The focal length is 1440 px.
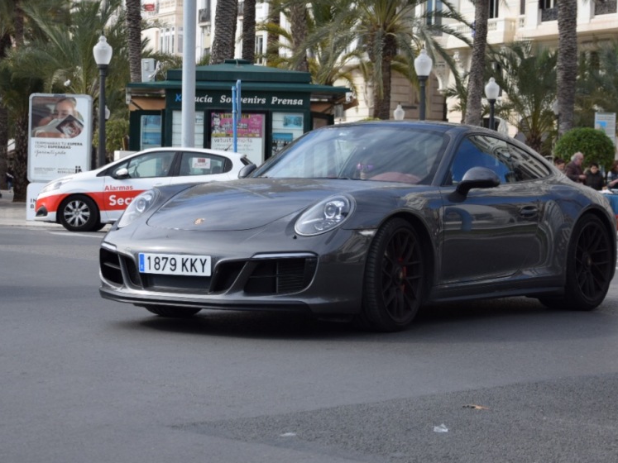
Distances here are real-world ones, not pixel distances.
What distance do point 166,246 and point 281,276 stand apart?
2.41 ft

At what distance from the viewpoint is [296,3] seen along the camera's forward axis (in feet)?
142

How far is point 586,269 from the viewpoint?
10739 millimetres

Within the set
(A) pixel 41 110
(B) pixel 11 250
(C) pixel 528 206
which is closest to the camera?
(C) pixel 528 206

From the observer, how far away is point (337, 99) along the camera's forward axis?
32.8m

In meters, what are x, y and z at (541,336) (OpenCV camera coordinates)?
(1.45, 0.66, 8.99)

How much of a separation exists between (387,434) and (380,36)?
37549 millimetres

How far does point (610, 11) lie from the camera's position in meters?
55.7

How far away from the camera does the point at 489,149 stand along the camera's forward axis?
10.2 meters

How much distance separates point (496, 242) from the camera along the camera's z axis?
9740mm

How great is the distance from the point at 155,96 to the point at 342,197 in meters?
23.8

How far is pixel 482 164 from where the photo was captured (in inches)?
395

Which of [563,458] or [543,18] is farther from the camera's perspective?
[543,18]

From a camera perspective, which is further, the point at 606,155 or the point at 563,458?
the point at 606,155

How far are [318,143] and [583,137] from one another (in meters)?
23.2

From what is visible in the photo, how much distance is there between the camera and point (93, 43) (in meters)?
52.7

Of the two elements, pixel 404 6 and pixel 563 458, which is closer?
pixel 563 458

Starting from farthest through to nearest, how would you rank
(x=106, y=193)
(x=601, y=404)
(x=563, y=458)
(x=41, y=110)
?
(x=41, y=110)
(x=106, y=193)
(x=601, y=404)
(x=563, y=458)

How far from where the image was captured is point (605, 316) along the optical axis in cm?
1050

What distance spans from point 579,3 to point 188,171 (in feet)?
121

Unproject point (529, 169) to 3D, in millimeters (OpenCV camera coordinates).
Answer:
(1623, -453, 10585)

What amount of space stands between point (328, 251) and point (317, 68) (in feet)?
151

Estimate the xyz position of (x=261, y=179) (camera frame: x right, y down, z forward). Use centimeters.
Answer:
(-31, -34, 957)
